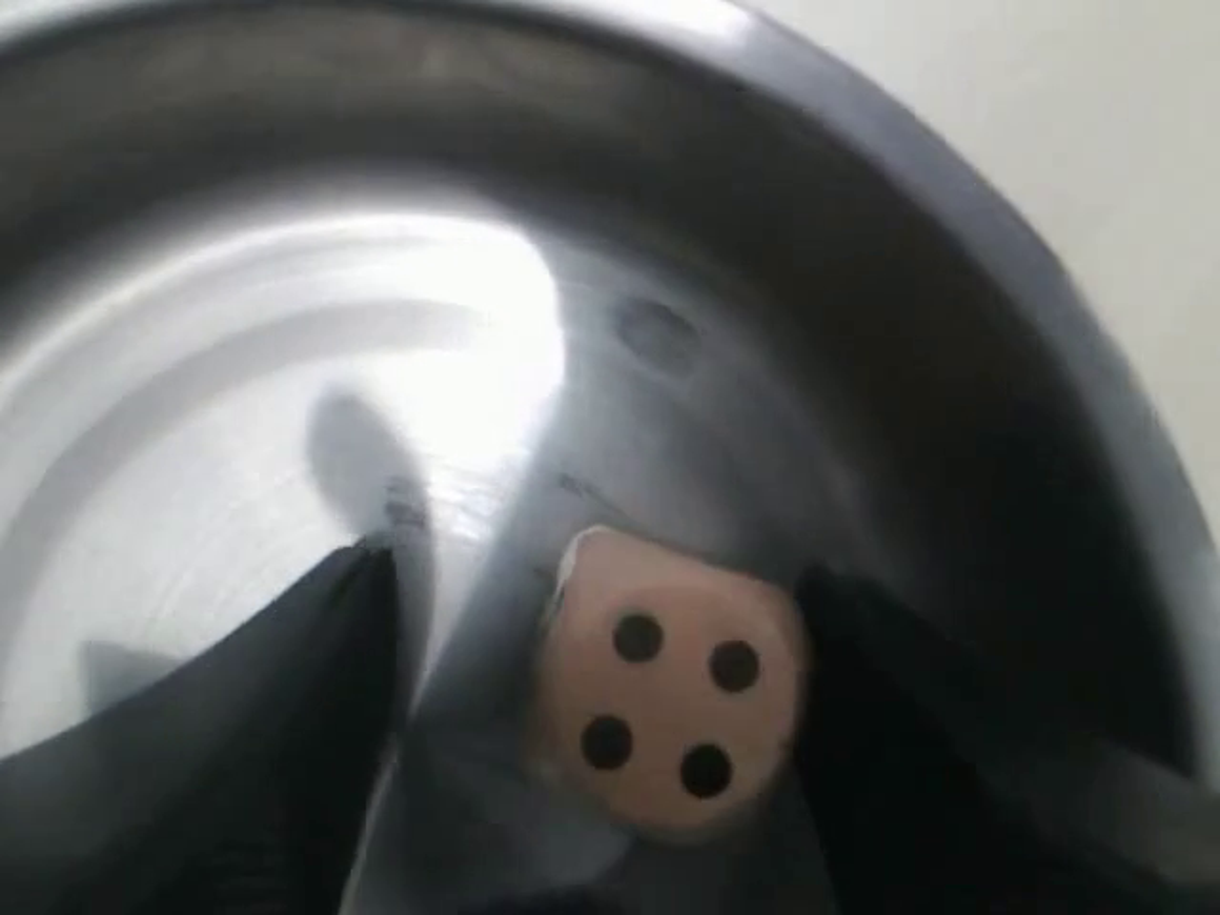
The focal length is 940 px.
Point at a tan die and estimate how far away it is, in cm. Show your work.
Location: (675, 658)
Edges: (622, 819), (707, 566)
Apparent size = √((707 - 622)² + (819 - 566)²) = 267 px
True size ≈ 2.6 cm
Distance from the camera = focal length × true size / apparent size = 940 × 2.6 / 267 = 9.2 cm
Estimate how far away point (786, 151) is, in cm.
10.0
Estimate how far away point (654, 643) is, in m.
0.095
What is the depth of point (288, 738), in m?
0.072
